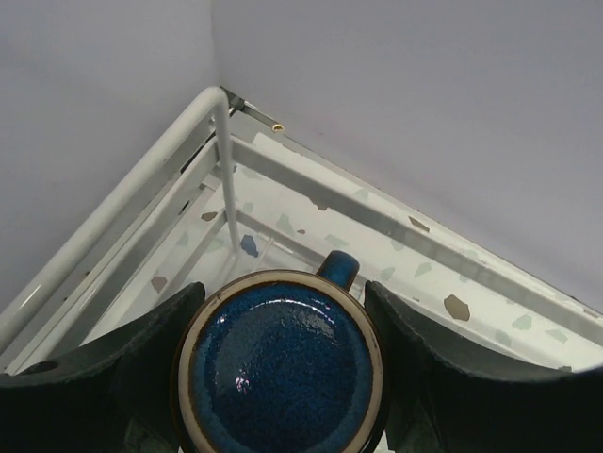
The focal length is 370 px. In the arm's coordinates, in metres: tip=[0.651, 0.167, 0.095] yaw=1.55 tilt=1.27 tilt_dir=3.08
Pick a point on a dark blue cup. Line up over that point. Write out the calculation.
Dark blue cup: pixel (281, 365)
Where the gripper would land: (274, 323)
Error right in the image ≈ -0.005 m
Error up in the image ≈ -0.033 m
Image right, in the arm's axes = (cos(yaw), sin(yaw)) = (cos(1.55), sin(1.55)) = (0.021, 1.000)
Image up, in the arm's axes = (-sin(yaw), cos(yaw)) = (-1.000, 0.021)
Move = error right × image right + error up × image up = -0.005 × (0.021, 1.000) + (-0.033) × (-1.000, 0.021) = (0.033, -0.006) m
Goal = tip + move = (0.651, 0.167) + (0.033, -0.006) = (0.684, 0.161) m
Length of the move = √(0.033² + (-0.006)²) = 0.034 m
Already lined up (within 0.02 m)? 0.034 ≥ 0.02, so no
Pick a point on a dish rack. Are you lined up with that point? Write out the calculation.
Dish rack: pixel (227, 200)
Where the gripper would land: (274, 323)
Error right in the image ≈ -0.033 m
Error up in the image ≈ 0.075 m
Image right, in the arm's axes = (cos(yaw), sin(yaw)) = (cos(1.55), sin(1.55)) = (0.021, 1.000)
Image up, in the arm's axes = (-sin(yaw), cos(yaw)) = (-1.000, 0.021)
Move = error right × image right + error up × image up = -0.033 × (0.021, 1.000) + 0.075 × (-1.000, 0.021) = (-0.076, -0.031) m
Goal = tip + move = (0.651, 0.167) + (-0.076, -0.031) = (0.575, 0.136) m
Length of the move = √((-0.076)² + (-0.031)²) = 0.082 m
Lined up (within 0.02 m)? 0.082 ≥ 0.02, so no
